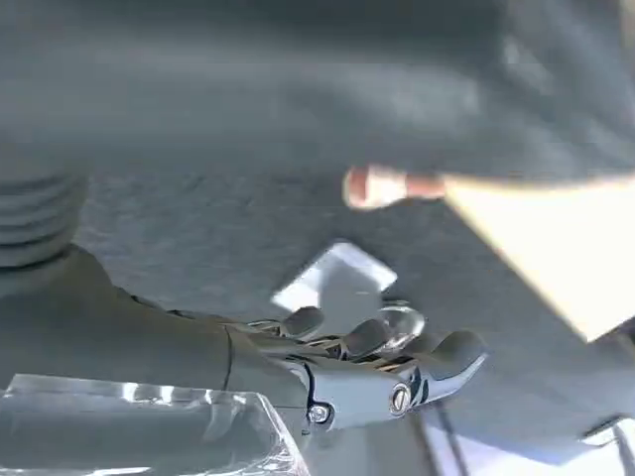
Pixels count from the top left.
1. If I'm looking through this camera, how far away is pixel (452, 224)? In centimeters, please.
130.9 centimeters.
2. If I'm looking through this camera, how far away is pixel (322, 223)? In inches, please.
48.9 inches.
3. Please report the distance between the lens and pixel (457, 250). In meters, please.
1.387 meters.
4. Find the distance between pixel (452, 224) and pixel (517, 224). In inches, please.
39.8 inches.
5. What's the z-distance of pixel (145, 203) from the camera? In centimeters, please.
113.1 centimeters.
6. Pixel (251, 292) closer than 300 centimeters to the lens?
Yep.
